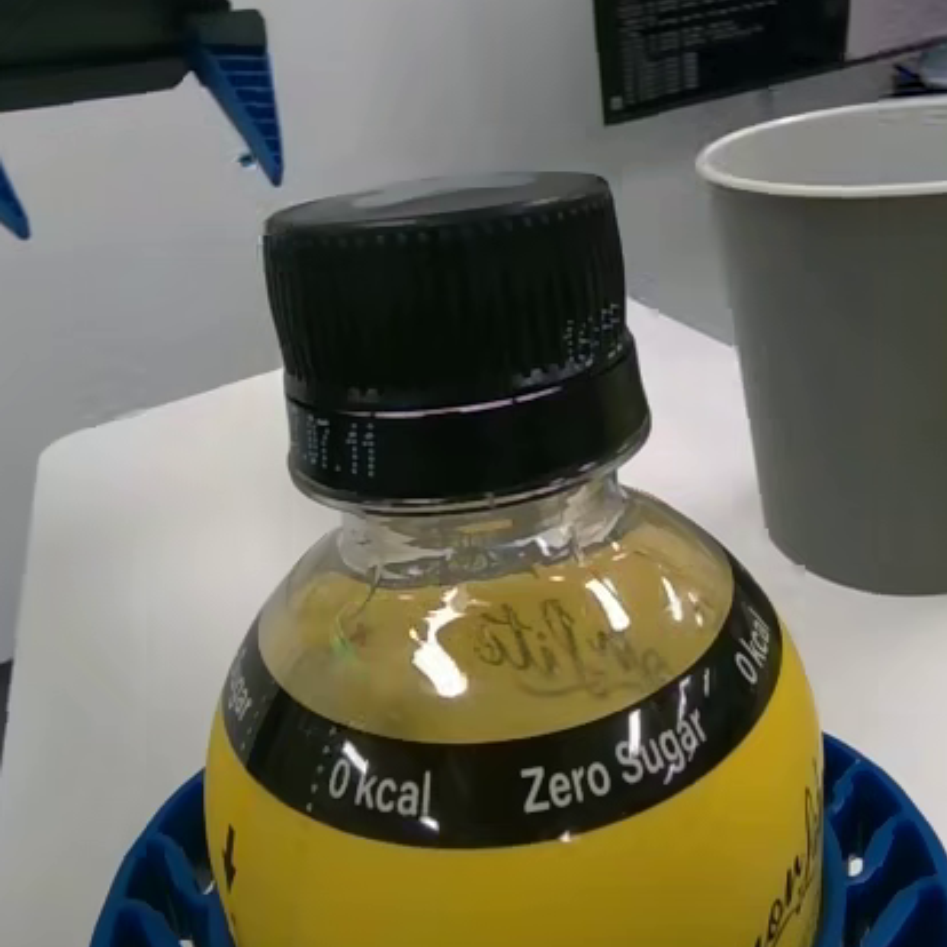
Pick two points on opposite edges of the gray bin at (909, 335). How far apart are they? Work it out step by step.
Real size ≈ 28.8 cm
Edges: (895, 102), (924, 593)
Size in the image = √((924 - 895)² + (593 - 102)²) = 492 px
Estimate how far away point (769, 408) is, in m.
0.483
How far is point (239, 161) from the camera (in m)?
1.622
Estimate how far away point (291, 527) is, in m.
0.651
